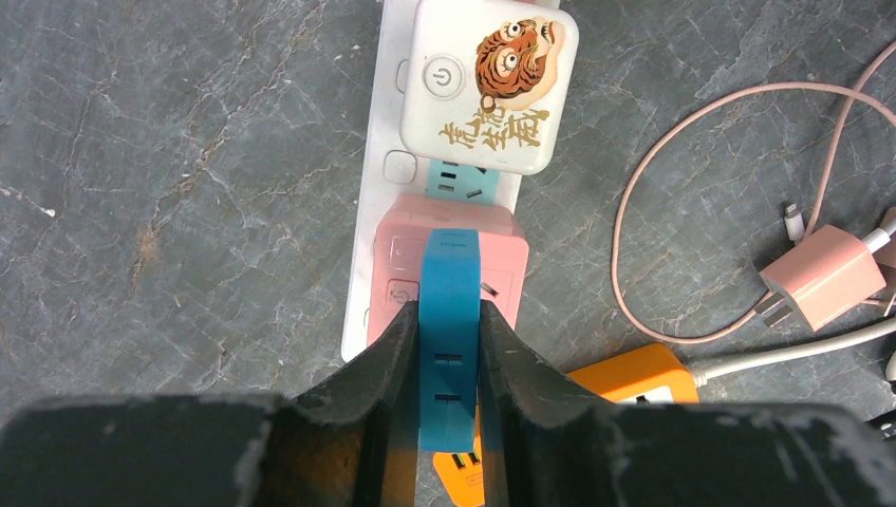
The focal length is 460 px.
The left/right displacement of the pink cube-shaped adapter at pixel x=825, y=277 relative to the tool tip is 7.6 in right.
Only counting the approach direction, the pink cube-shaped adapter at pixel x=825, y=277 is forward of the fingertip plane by 2.3 in.
